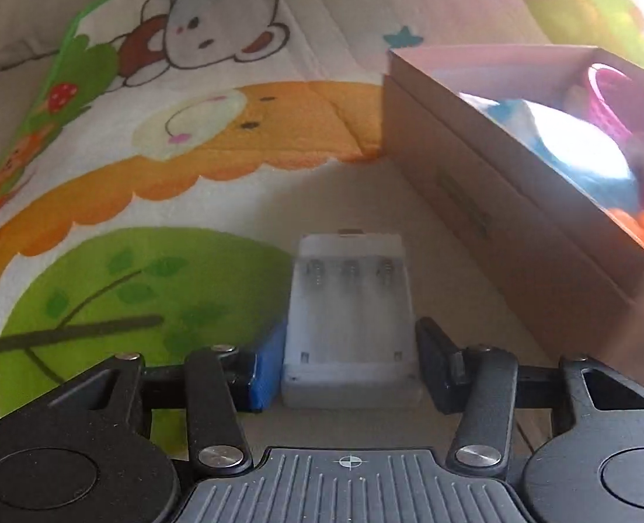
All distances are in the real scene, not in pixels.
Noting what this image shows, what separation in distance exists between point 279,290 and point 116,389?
0.11m

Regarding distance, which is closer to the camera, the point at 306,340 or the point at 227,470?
the point at 227,470

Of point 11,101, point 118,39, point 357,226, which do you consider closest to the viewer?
point 357,226

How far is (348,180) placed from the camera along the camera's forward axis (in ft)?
0.82

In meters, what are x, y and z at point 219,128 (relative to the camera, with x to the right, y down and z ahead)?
(-0.078, -0.098, 0.312)

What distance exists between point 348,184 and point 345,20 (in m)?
0.30

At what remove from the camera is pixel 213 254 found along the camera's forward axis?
21.1 centimetres

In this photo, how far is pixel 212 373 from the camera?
0.09 meters

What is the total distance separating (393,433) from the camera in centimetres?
13.8

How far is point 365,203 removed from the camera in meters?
0.24

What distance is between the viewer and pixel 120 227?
228mm

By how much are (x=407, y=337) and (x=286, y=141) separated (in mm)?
197

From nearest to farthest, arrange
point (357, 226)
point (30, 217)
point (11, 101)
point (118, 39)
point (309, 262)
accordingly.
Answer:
point (309, 262) < point (357, 226) < point (30, 217) < point (118, 39) < point (11, 101)

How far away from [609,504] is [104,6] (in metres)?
0.75

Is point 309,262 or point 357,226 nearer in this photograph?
point 309,262

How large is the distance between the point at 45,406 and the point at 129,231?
0.17 m

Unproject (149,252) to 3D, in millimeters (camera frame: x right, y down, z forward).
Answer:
(-89, -3, 213)

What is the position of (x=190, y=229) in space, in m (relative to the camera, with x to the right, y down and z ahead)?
(-0.070, -0.016, 0.224)

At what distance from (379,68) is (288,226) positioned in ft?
0.89

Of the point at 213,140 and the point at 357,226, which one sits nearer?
the point at 357,226

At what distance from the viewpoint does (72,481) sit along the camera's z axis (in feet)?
0.17

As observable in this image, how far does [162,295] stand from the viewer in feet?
0.63

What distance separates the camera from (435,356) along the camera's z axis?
0.11 metres
